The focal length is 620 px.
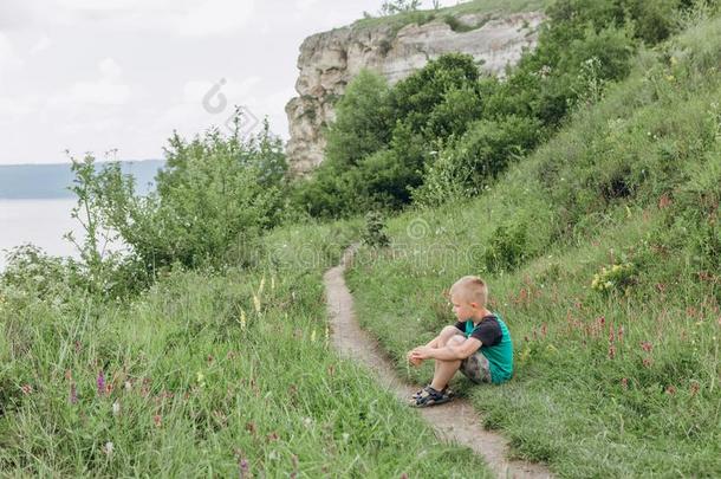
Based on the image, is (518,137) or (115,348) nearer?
(115,348)

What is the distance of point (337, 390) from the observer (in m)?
5.27

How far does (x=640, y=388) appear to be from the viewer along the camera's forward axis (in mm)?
5281

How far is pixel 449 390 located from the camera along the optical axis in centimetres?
617

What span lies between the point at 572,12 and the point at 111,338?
19621mm

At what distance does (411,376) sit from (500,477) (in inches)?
99.3

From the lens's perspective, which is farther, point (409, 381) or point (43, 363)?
point (409, 381)

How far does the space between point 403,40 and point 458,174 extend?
2777 cm

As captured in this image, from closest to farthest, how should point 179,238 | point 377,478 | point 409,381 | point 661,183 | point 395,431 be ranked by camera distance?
point 377,478 < point 395,431 < point 409,381 < point 661,183 < point 179,238

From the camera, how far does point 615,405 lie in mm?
5070

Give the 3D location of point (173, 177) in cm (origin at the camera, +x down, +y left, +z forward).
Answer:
(-371, 1130, 3756)

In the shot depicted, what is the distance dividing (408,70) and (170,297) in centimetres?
3526

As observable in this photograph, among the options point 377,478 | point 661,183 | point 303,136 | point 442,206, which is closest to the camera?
point 377,478

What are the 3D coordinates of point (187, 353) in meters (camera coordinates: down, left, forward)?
(1.05, 1.60, 5.75)

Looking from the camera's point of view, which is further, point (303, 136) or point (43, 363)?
point (303, 136)

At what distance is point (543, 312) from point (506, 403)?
2.14 m

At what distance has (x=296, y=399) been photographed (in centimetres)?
516

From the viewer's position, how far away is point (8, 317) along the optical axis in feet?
18.0

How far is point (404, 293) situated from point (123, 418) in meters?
6.13

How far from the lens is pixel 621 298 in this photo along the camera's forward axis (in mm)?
6984

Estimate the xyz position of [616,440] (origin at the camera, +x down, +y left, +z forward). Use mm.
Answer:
(1516, -1930, 4699)

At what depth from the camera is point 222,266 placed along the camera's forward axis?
11.8 metres

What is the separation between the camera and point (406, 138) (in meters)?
22.4
